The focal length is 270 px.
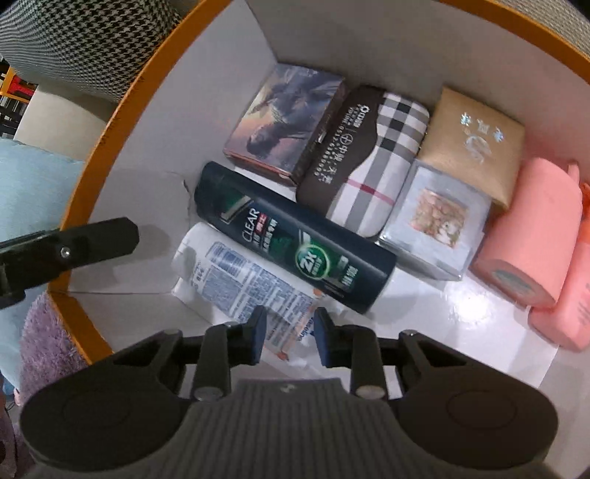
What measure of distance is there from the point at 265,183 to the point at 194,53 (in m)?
0.10

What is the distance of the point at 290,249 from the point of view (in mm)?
157

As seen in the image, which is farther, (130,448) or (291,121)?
(291,121)

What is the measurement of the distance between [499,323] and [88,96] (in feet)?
1.73

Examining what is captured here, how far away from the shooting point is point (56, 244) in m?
0.09

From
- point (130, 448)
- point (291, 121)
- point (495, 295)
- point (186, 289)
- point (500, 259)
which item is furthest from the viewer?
point (186, 289)

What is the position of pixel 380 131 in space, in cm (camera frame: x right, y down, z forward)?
(5.6, -7.4, 15.9)

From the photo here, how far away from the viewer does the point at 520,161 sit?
0.11m

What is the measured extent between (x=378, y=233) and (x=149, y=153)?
5.47 inches

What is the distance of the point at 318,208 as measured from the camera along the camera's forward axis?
168 millimetres

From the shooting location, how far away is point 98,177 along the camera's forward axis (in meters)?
0.11

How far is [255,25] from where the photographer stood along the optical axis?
0.475ft

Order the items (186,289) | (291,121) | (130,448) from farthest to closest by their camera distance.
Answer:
1. (186,289)
2. (291,121)
3. (130,448)

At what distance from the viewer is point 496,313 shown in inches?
5.57

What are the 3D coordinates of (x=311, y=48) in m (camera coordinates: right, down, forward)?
(0.014, -0.139, 0.156)

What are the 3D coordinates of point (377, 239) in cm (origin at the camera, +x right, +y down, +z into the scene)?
(5.0, -0.6, 15.7)

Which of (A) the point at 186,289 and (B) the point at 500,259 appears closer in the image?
(B) the point at 500,259

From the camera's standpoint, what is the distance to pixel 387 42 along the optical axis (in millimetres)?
119

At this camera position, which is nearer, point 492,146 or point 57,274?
point 57,274

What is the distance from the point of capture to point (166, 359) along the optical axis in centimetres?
6.9

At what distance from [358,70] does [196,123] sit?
0.11m

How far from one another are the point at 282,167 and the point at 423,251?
3.95 inches

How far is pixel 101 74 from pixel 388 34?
22.9 centimetres
